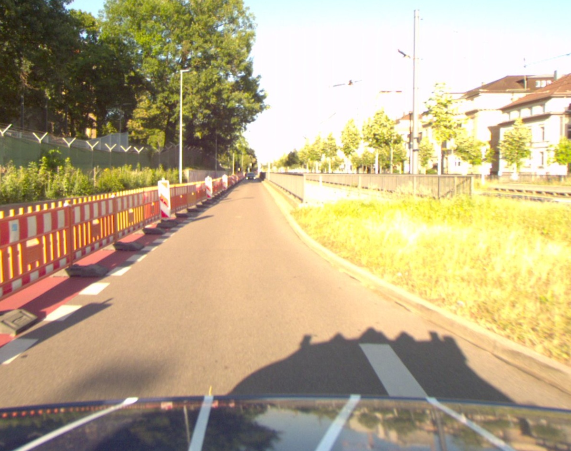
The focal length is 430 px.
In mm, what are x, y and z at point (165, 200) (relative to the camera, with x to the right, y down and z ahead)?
(-3372, -677, 11531)

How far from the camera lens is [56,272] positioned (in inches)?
226

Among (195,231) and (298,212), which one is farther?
(298,212)

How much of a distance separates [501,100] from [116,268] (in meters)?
91.7

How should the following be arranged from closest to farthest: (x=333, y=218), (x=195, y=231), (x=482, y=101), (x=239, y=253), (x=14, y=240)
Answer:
1. (x=14, y=240)
2. (x=239, y=253)
3. (x=195, y=231)
4. (x=333, y=218)
5. (x=482, y=101)

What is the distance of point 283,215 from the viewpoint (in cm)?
1588

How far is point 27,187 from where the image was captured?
438 inches

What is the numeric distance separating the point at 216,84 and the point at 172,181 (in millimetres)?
18976

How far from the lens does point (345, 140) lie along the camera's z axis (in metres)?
38.8

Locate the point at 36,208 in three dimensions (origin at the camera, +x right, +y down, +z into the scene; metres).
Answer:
(-6.75, -0.41, 10.73)

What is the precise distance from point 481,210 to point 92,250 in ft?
38.9

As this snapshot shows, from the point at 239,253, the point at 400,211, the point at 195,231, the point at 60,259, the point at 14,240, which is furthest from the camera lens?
the point at 400,211

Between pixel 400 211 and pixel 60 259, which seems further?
pixel 400 211

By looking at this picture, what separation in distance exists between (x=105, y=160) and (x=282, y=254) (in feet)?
56.2

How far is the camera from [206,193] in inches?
897

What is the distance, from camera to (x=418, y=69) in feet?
76.1

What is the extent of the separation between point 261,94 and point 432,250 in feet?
146

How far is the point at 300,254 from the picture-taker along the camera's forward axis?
901 cm

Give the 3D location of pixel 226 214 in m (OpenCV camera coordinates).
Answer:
(-2.38, -0.44, 16.44)

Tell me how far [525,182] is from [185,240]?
34.8 meters

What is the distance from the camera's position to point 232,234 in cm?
1150

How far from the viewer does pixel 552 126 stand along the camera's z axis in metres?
67.0
